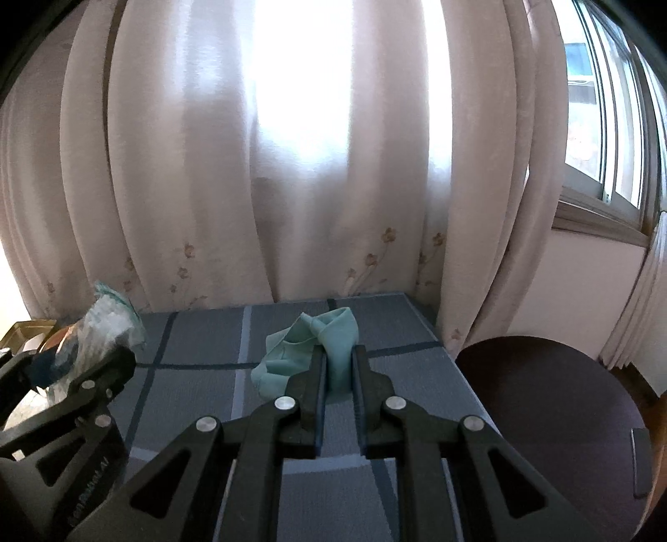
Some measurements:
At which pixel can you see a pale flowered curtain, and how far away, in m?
(292, 166), 0.245 m

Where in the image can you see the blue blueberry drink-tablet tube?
I can't spot any blue blueberry drink-tablet tube.

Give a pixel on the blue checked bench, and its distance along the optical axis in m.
(199, 375), 0.214 m

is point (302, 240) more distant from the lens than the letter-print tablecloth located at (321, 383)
I don't see any letter-print tablecloth in this image.

